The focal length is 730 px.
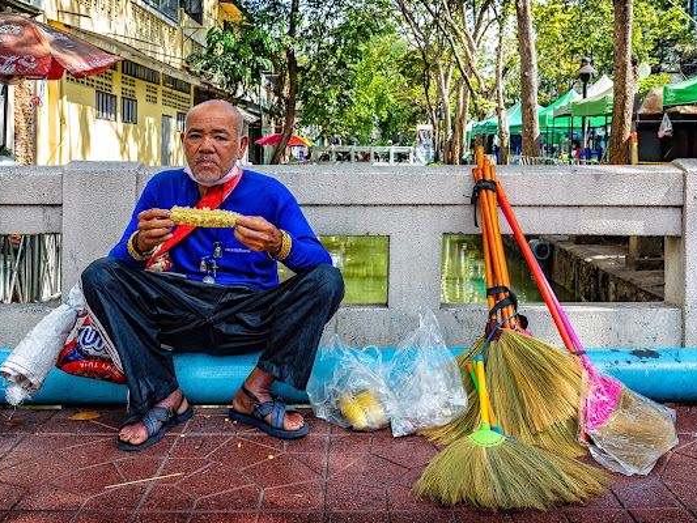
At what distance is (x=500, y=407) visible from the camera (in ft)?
9.22

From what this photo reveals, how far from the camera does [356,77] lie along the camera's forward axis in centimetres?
1566

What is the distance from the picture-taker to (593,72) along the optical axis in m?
15.7

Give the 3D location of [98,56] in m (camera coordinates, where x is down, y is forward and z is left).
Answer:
(-1.89, 6.81, 2.30)

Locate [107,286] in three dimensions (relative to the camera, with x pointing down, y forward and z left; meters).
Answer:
(0.10, 2.83, 0.92)

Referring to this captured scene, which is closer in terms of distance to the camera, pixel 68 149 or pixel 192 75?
pixel 68 149

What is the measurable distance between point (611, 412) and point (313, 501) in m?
1.23

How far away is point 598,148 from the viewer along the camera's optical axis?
113 ft

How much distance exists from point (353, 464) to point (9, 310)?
2.05m

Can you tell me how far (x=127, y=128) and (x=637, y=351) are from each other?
14.5m

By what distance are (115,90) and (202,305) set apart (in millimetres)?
13331

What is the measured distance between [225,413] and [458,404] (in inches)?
39.9

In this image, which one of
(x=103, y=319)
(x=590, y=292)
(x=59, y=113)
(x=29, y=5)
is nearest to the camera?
(x=103, y=319)

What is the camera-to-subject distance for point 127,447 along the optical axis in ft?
9.09

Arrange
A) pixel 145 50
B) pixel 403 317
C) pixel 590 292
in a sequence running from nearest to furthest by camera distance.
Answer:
pixel 403 317 → pixel 590 292 → pixel 145 50

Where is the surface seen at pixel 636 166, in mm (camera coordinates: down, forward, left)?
(-501, 3834, -1521)

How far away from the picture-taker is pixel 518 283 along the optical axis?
10883 millimetres

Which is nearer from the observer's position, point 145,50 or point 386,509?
point 386,509

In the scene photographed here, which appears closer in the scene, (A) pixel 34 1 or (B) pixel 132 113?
(A) pixel 34 1

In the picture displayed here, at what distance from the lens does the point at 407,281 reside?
12.2ft

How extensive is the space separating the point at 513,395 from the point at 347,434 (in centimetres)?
69

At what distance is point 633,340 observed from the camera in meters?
3.81

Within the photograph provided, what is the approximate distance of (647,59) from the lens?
79.1 ft
